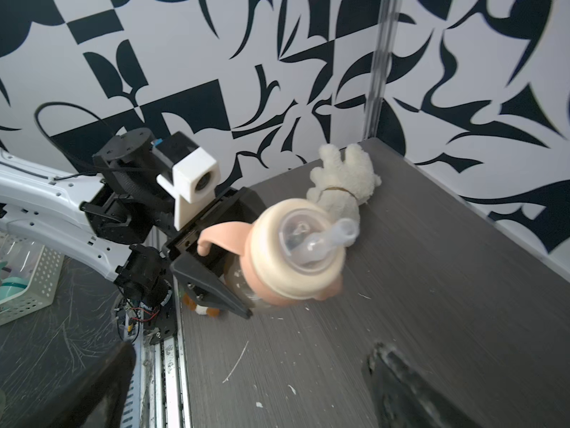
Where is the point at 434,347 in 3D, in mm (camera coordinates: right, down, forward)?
(247, 211, 436)

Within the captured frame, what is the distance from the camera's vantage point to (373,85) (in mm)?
780

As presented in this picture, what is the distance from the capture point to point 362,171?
604 mm

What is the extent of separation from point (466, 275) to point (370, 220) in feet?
0.67

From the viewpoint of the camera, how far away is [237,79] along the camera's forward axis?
618mm

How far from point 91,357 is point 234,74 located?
69.1 centimetres

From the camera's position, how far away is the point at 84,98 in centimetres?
49.8

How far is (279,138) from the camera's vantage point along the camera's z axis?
30.72 inches

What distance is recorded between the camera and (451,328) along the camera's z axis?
1.487ft

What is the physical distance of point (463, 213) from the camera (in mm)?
612

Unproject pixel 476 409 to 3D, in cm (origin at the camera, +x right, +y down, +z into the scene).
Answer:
(27.4, 26.4, 38.1)

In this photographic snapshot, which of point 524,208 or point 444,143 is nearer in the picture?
point 524,208

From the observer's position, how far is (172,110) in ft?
1.95

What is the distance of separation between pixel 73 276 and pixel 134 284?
339 millimetres

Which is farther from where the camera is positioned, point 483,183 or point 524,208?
point 483,183

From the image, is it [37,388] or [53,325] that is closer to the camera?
[37,388]

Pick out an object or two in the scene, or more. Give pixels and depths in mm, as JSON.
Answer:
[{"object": "white basket", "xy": [1, 281], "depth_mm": 510}]

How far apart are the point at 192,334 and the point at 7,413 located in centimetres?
37.4
